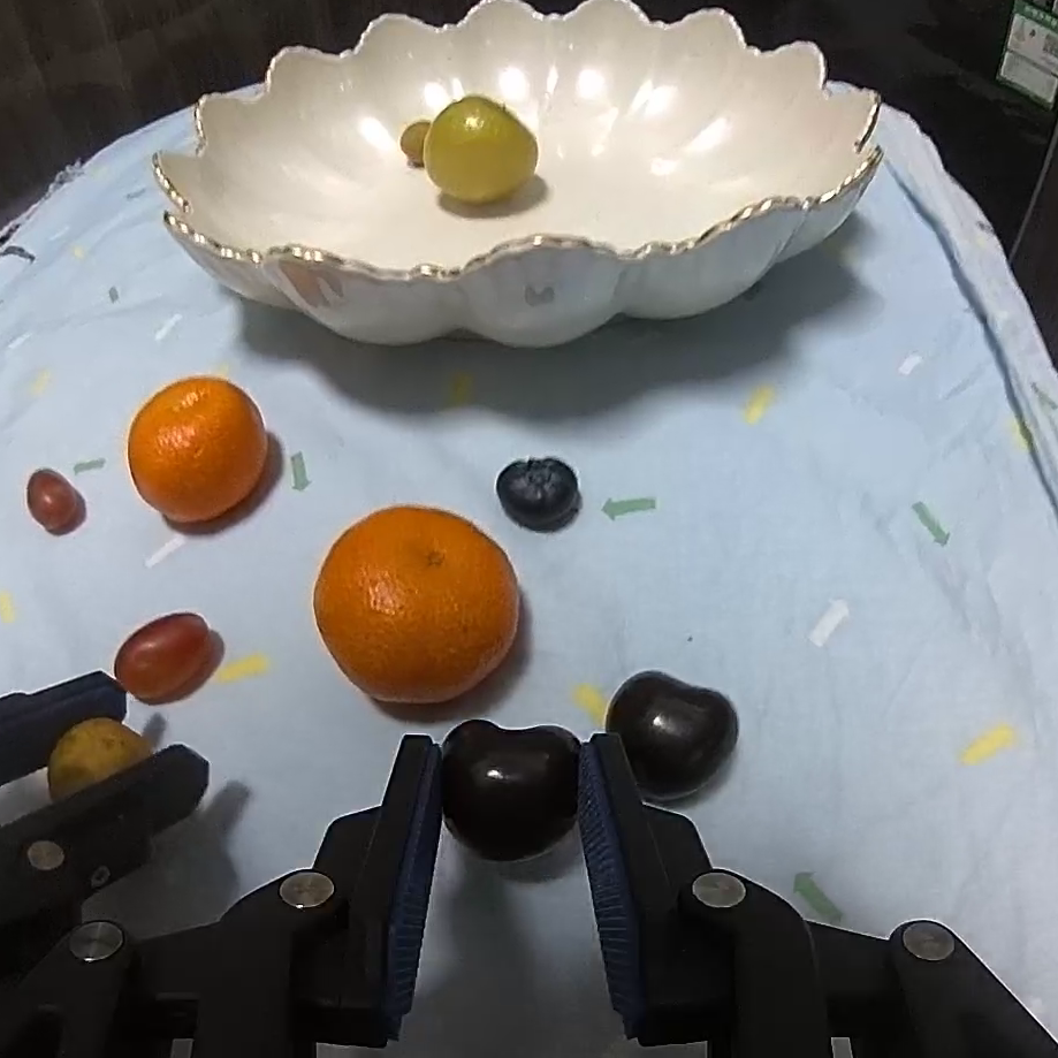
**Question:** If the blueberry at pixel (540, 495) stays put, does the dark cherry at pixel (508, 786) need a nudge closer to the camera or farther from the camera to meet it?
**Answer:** farther

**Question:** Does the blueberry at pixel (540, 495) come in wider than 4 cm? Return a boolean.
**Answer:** False

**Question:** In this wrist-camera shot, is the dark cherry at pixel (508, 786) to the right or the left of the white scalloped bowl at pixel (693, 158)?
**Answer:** left

